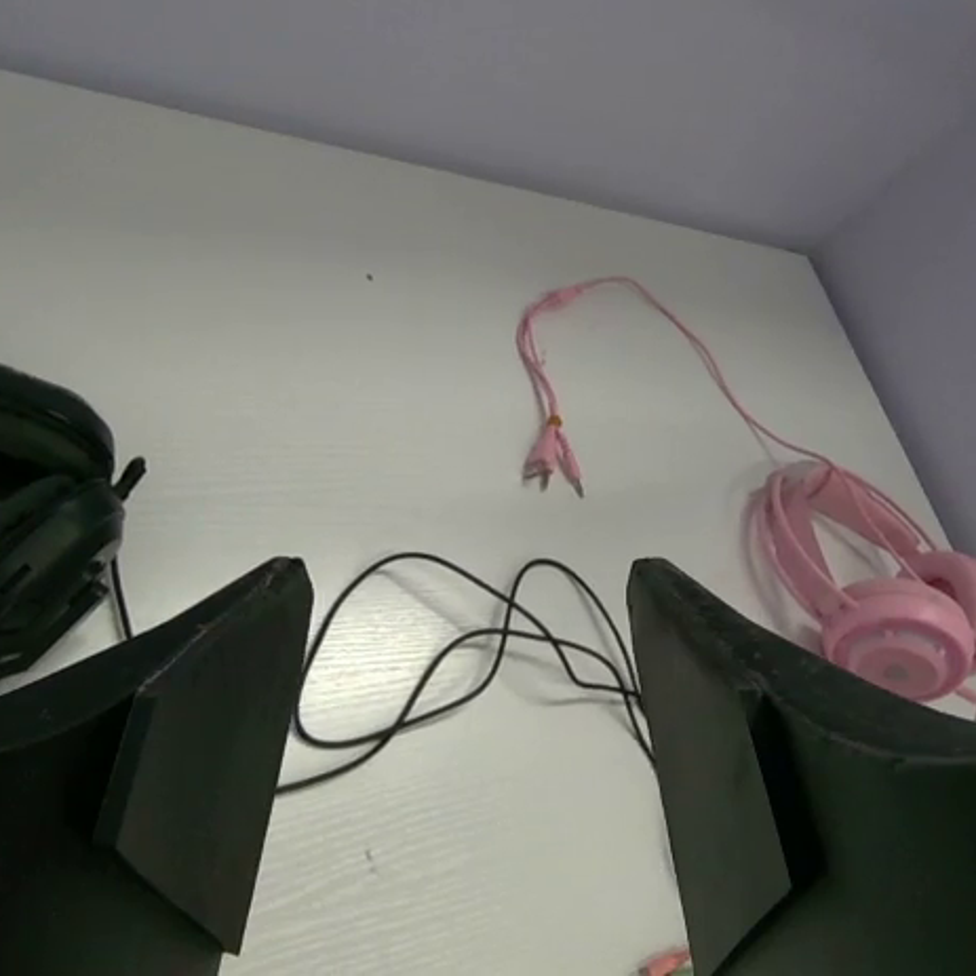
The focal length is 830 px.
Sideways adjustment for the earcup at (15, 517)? Left by 19.2 cm.
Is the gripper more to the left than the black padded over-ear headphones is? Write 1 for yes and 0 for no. 0
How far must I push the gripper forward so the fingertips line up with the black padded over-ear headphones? Roughly 15.9 cm.
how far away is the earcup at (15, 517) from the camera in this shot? Roughly 33.6 cm.
